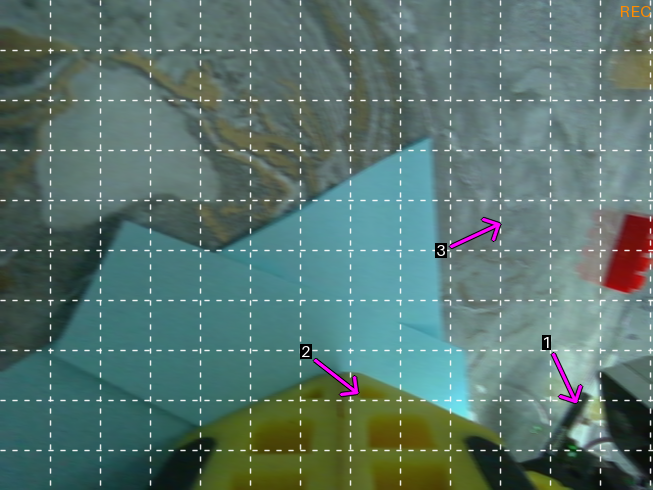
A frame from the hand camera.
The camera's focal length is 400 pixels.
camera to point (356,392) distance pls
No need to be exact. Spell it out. Eight centimetres.
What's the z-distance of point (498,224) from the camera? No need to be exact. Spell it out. Fourteen centimetres.
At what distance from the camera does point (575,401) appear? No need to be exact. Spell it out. Forty-three centimetres.
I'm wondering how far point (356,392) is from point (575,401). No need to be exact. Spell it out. Forty-six centimetres.
